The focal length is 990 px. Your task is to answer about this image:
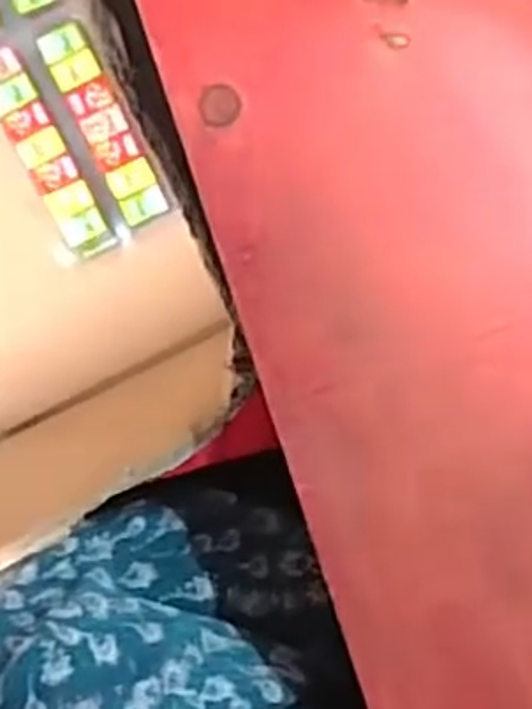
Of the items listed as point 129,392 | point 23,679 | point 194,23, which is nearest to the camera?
point 194,23

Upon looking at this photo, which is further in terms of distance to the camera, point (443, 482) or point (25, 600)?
point (25, 600)

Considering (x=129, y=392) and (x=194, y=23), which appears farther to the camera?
(x=129, y=392)

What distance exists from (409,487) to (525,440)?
0.126 feet

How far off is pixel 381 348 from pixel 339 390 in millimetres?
18

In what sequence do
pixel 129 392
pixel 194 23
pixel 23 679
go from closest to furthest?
pixel 194 23
pixel 23 679
pixel 129 392

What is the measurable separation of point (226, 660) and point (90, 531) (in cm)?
7.6

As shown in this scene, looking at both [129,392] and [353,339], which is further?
[129,392]

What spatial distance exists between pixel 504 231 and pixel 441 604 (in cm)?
11.3

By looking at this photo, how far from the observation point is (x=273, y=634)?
39.3 cm

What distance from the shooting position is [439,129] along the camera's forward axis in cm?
28.5

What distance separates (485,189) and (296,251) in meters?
0.058

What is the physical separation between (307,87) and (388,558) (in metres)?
0.139

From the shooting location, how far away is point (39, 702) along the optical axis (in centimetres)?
32.7

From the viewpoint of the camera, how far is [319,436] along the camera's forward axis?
0.961 ft

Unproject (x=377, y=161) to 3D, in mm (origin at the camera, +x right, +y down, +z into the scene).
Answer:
(32, -55, 286)

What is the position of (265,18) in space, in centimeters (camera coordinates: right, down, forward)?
(0.0, -9.4, 28.1)

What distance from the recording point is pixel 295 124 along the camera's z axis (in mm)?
284

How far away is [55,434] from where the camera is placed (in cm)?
66.4

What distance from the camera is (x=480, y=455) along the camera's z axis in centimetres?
29.4

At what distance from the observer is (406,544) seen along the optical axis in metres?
0.294

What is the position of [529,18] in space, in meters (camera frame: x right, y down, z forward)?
(0.075, -0.095, 0.282)

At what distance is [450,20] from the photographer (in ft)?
0.922
